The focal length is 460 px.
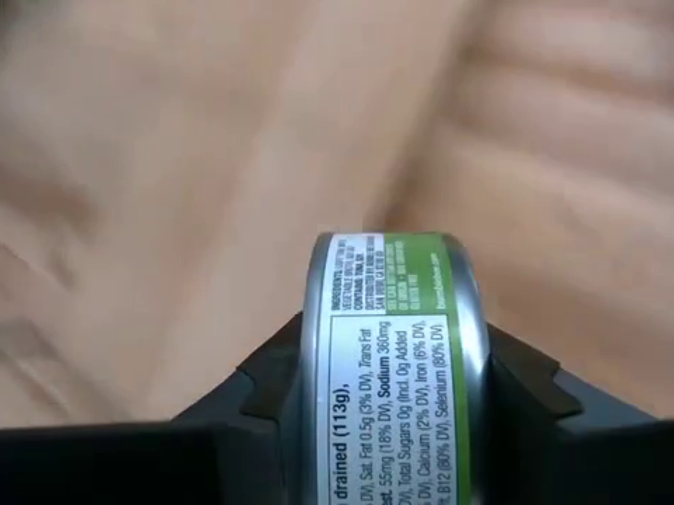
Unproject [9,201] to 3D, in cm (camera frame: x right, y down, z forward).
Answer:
(-33.0, -5.2, 46.4)

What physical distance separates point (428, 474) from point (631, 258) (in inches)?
8.51

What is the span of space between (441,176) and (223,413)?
244mm

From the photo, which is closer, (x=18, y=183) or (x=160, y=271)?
(x=160, y=271)

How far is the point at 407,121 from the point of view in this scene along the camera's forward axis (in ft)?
0.797

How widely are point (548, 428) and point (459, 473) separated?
18mm

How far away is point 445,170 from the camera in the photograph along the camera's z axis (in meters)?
0.280

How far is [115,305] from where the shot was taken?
0.320 meters

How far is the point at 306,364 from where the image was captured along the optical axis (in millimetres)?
78

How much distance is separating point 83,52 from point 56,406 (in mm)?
330

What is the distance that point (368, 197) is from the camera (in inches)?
9.76

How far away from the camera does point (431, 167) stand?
0.284m

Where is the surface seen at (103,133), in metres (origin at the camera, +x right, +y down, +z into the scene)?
(-0.212, -0.108, 0.417)

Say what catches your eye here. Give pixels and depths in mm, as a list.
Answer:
- labelled side wall (382, 303): 83 mm

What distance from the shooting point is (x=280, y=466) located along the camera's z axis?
6.2 cm

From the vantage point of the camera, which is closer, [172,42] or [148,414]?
[148,414]

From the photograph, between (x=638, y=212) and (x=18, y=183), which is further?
(x=18, y=183)

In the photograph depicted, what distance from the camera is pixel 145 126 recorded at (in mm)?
395
